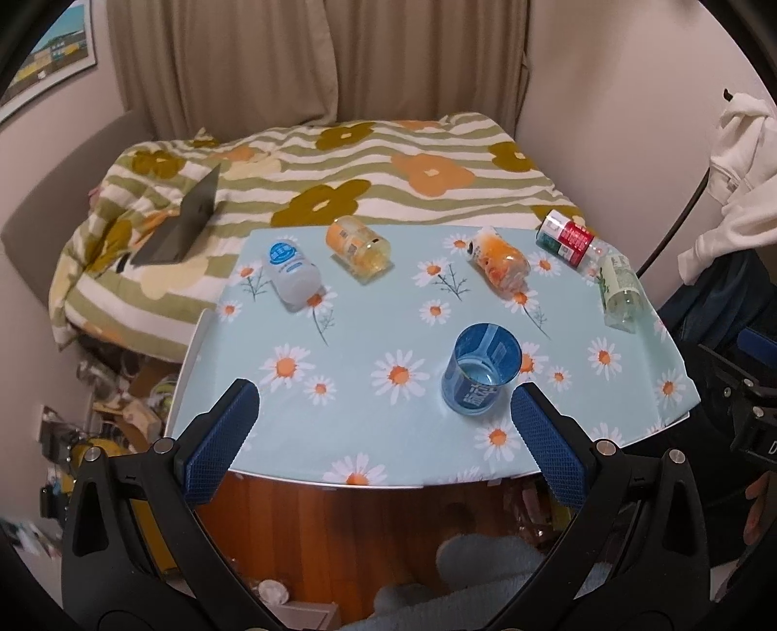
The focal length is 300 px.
Input: An arm moving in from the image's left side grabs the first object it reaches horizontally. Which is it, the orange-filled bottle at [505, 266] or the small white bottle at [295, 277]?
Output: The small white bottle.
Input: From the camera's view, is it untrue that the blue cup at [486, 356] is not to the left of the small white bottle at [295, 277]?
Output: No.
